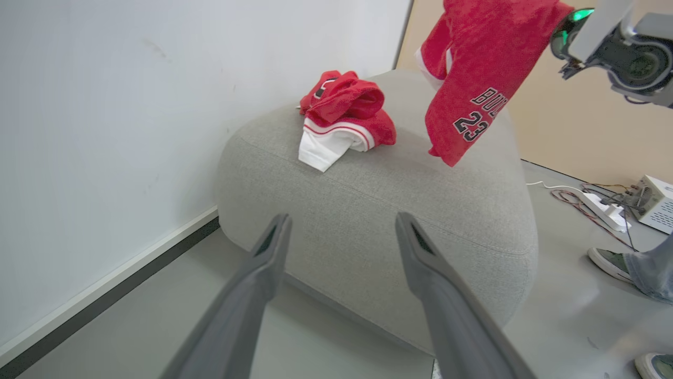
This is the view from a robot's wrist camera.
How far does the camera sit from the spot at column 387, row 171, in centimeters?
About 39.4 centimetres from the camera.

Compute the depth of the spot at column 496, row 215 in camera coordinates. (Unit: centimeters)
It's about 36.4 centimetres away.

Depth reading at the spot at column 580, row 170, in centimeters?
132.6 centimetres.

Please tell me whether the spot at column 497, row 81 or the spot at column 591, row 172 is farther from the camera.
I think the spot at column 591, row 172.

